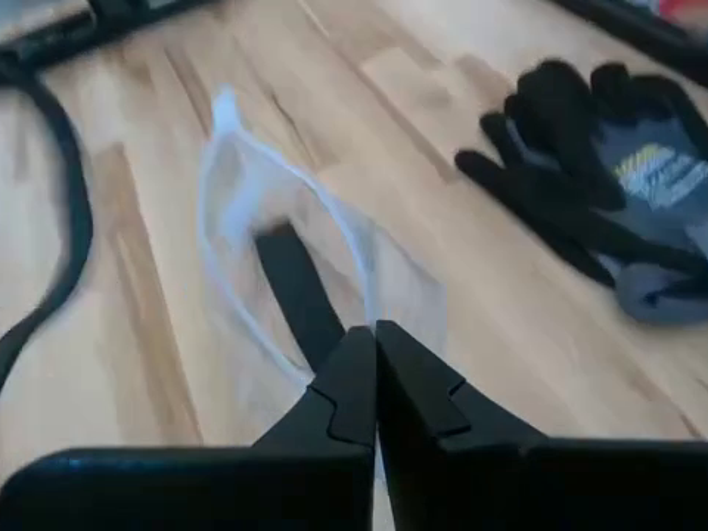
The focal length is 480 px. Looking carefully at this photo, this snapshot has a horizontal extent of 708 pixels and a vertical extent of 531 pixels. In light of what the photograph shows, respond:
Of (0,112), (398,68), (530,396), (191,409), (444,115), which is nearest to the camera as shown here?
(530,396)

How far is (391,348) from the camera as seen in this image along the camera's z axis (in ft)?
0.29

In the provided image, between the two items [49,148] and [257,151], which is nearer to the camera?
[257,151]

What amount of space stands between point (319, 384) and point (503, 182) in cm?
27.3

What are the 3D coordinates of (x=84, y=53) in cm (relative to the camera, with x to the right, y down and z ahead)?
(-31.0, -24.4, 53.2)

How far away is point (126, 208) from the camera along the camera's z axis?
37.3 cm

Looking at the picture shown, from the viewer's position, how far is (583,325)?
266 mm

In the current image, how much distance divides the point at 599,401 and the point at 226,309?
216 millimetres

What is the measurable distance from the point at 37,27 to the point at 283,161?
41.3 centimetres

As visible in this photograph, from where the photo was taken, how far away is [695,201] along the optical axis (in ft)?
0.93

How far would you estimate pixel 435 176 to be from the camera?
1.129ft

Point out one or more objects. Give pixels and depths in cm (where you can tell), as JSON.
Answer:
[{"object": "clear plastic bag", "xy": [286, 221]}, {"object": "dark strip", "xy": [295, 297], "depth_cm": 30.2}]

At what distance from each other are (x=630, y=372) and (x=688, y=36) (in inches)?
10.31

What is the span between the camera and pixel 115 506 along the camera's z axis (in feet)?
0.11

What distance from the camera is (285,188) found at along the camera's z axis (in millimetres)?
360

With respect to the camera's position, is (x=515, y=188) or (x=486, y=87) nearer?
(x=515, y=188)

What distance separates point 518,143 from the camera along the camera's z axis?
0.33 metres

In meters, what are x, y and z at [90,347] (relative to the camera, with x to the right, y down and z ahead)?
(-0.172, 0.053, 0.302)
